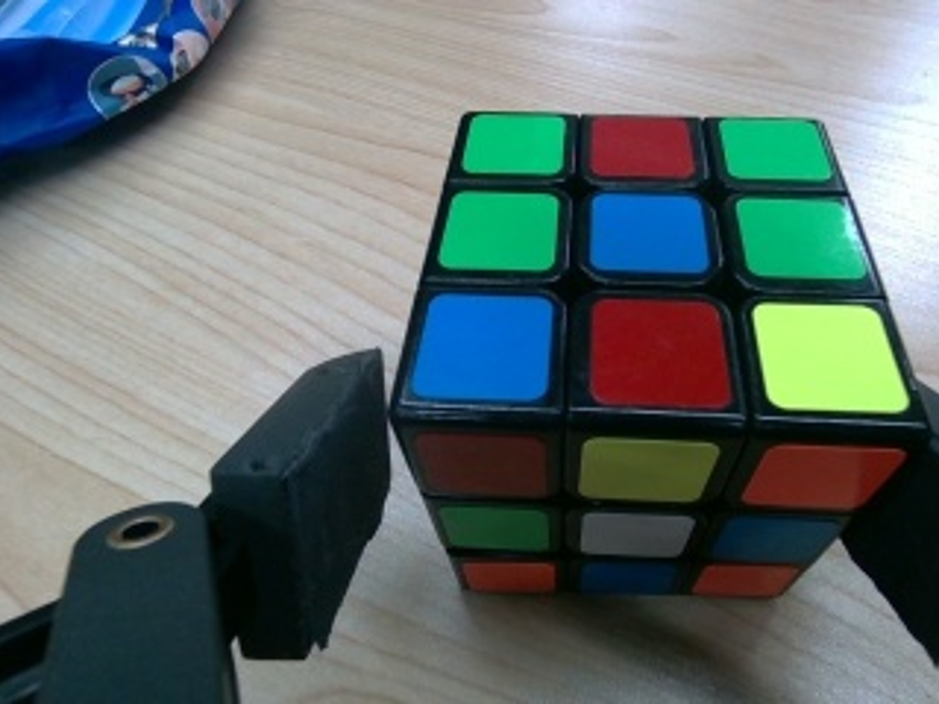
Determine whether the scrambled multicoloured puzzle cube at [655, 406] is narrower than 4 inches.
Answer:
yes
Based on this photo, what's the distance between the blue pack at [42, 66] and the scrambled multicoloured puzzle cube at [655, 406] in inches? Number only.
Answer:
7.5
How long does the scrambled multicoloured puzzle cube at [655, 406] measure from end to end in inches? Number only.
Answer:
2.9
